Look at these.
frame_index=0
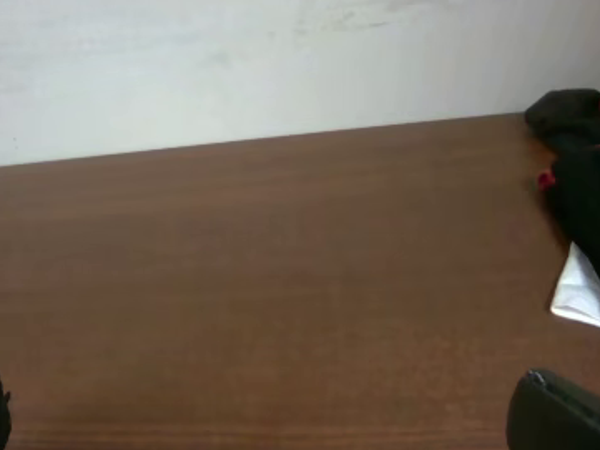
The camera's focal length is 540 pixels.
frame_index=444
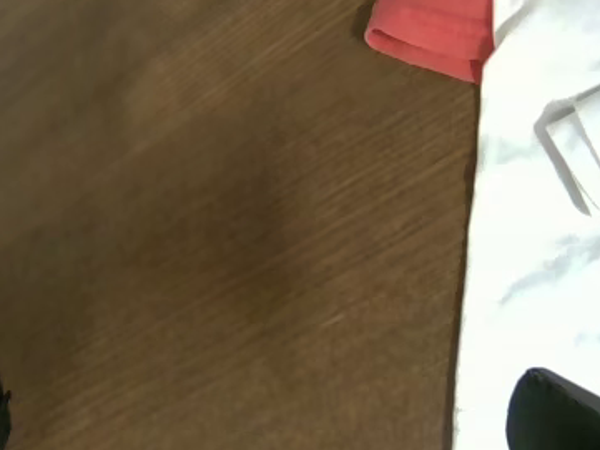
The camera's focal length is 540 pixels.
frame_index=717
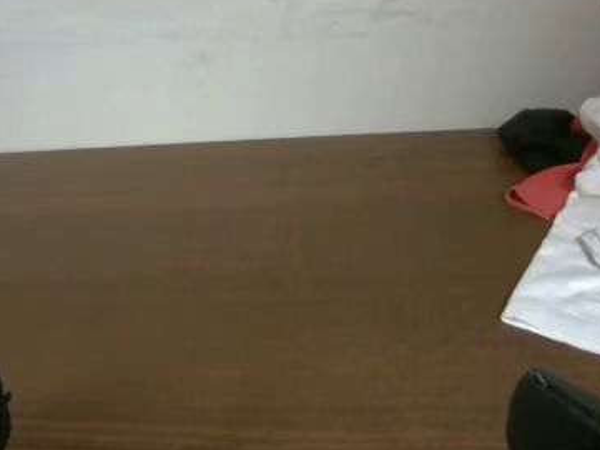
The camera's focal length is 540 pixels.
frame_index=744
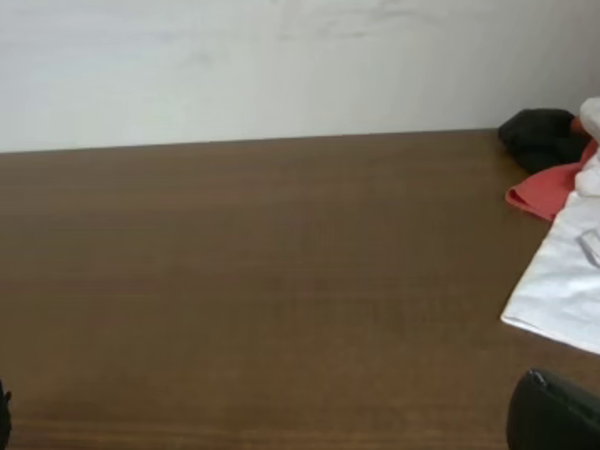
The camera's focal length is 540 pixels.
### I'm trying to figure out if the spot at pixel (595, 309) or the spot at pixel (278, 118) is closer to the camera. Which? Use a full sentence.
Checking the spot at pixel (595, 309) against the spot at pixel (278, 118), the one with less depth is the spot at pixel (595, 309).

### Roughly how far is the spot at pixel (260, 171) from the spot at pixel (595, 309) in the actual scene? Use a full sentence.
The spot at pixel (260, 171) and the spot at pixel (595, 309) sit about 12.7 inches from each other.

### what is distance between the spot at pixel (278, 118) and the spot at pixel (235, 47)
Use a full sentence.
The real-world distance between the spot at pixel (278, 118) and the spot at pixel (235, 47) is approximately 3.8 inches.

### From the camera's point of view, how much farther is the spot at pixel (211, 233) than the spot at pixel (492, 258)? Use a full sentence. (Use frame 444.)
The distance from the camera to the spot at pixel (211, 233) minus the distance to the spot at pixel (492, 258) comes out to 1.3 inches.

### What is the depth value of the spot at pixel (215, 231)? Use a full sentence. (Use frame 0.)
The estimated depth of the spot at pixel (215, 231) from the camera is 18.4 inches.

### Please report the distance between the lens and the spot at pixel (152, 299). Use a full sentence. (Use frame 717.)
The scene depth at the spot at pixel (152, 299) is 15.2 inches.

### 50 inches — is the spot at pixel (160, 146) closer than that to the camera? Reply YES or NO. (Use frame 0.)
YES.

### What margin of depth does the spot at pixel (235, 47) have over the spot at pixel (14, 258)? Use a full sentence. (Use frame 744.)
The spot at pixel (235, 47) sits deeper in the scene than the spot at pixel (14, 258), by 5.6 inches.

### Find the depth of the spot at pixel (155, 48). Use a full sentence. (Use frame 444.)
Relative to the camera, the spot at pixel (155, 48) sits at a depth of 9.8 inches.

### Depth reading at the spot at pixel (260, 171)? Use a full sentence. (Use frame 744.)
The spot at pixel (260, 171) is at a depth of 22.0 inches.

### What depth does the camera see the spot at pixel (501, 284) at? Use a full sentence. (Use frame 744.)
The distance between the camera and the spot at pixel (501, 284) comes out to 15.4 inches.

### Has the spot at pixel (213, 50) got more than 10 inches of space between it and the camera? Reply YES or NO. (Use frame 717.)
YES.

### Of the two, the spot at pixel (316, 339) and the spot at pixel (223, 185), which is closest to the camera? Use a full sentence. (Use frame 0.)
Comparing the spot at pixel (316, 339) with the spot at pixel (223, 185), the nearer to the camera is the spot at pixel (316, 339).

